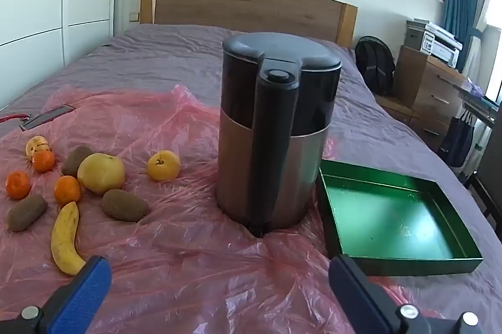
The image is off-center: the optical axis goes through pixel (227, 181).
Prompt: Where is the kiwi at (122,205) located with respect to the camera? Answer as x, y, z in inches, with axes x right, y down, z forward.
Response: (-5.2, 1.2, 12.9)

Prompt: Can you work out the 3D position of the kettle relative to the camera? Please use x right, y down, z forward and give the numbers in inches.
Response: (1.6, -2.7, 6.4)

